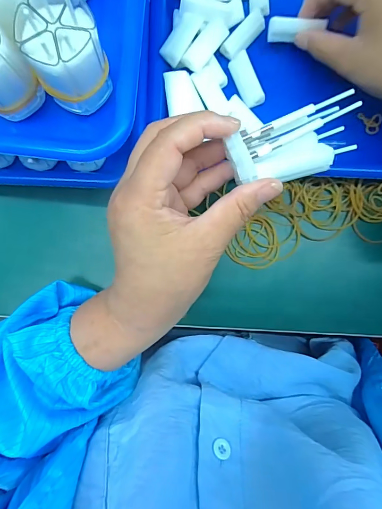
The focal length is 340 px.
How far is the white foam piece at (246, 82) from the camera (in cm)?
30.2
